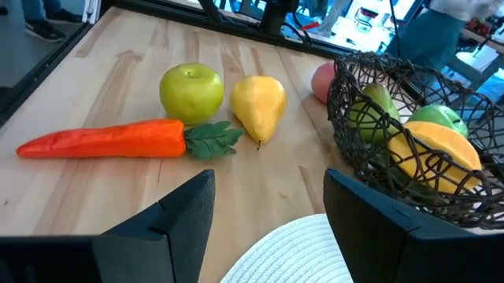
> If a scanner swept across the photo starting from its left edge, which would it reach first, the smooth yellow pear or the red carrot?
the red carrot
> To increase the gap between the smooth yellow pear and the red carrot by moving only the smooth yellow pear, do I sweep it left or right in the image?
right
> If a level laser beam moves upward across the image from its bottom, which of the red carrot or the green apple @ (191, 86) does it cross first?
the red carrot
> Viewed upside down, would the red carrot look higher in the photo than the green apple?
yes
